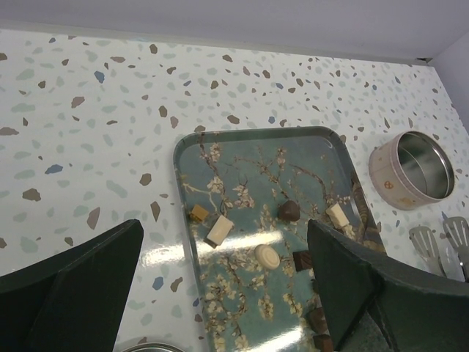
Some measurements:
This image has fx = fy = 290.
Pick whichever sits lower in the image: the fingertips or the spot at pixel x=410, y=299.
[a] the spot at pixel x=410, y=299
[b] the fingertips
a
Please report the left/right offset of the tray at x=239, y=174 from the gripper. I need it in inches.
Right: 0.4 inches
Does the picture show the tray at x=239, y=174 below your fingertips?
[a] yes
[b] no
b
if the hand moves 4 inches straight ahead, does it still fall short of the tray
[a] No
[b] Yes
b
